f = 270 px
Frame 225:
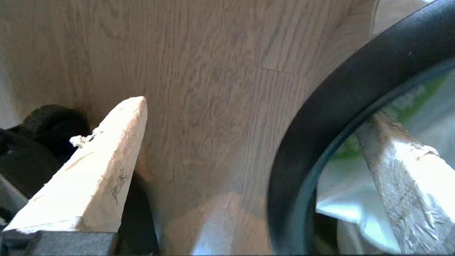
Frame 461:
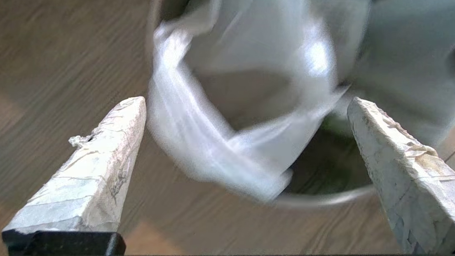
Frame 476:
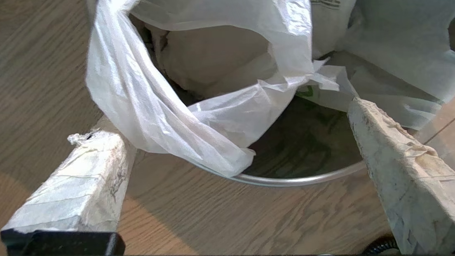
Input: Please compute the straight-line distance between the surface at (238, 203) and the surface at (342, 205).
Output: My estimate is 23.2 centimetres.
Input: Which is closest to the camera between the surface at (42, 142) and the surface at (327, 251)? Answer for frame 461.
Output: The surface at (42, 142) is closer.
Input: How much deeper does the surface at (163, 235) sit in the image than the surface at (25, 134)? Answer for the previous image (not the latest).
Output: 8.1 centimetres, approximately.
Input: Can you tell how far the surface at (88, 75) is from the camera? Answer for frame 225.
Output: The depth is 63.1 centimetres.
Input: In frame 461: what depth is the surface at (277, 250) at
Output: I'd estimate 57.3 centimetres.
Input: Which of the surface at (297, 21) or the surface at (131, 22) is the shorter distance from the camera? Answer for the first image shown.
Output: I'd say the surface at (297, 21).
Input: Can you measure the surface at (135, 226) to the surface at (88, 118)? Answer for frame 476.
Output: Roughly 23.3 centimetres in a straight line.
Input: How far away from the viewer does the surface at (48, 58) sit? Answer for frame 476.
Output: Estimated at 40.3 centimetres.
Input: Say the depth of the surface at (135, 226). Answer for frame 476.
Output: 52.8 centimetres, roughly.
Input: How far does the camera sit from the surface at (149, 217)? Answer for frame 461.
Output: It's 50.6 centimetres away.
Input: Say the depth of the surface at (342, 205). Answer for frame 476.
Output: Maybe 59.0 centimetres.
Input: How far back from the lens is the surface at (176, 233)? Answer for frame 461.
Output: 52.4 centimetres.
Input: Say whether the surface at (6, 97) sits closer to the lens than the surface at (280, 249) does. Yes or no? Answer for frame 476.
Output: Yes
